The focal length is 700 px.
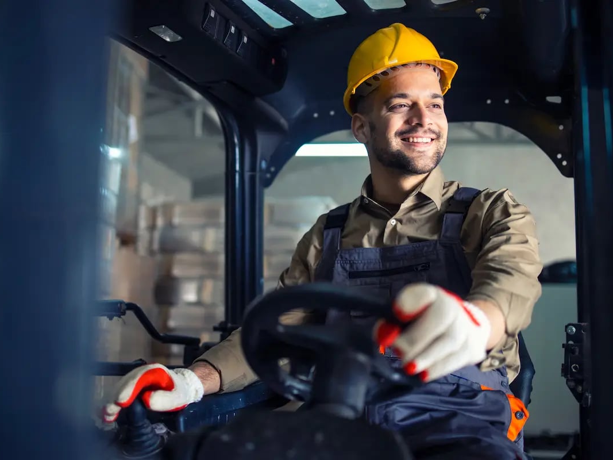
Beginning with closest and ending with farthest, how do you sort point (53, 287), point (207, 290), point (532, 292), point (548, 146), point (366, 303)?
point (53, 287) → point (366, 303) → point (532, 292) → point (548, 146) → point (207, 290)

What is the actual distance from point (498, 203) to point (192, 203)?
5.16 metres

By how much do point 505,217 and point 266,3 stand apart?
0.99 meters

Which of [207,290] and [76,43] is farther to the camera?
[207,290]

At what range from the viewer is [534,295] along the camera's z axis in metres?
1.52

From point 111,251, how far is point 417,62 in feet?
9.59

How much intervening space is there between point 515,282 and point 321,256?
774mm

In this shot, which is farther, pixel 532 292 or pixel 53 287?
pixel 532 292

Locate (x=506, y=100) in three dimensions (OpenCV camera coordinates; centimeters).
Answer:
(72, -47, 252)

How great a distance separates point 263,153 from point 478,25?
0.99 meters

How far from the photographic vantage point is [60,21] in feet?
2.89

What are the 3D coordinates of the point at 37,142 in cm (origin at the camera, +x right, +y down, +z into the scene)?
(-33, -11, 87)

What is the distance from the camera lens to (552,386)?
437 centimetres

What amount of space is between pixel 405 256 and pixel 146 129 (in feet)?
26.6

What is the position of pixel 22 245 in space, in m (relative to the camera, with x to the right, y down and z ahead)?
(-0.35, 0.02, 0.85)

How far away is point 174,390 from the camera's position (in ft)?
5.36

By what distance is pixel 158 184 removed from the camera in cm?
926

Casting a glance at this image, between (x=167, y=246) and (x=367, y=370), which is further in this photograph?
(x=167, y=246)

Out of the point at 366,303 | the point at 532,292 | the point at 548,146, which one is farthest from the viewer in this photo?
the point at 548,146

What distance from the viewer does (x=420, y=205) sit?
2019 mm

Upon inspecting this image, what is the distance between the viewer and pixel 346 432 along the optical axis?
3.50ft

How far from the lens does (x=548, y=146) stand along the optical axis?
2.41 m

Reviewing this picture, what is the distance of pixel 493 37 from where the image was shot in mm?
2258
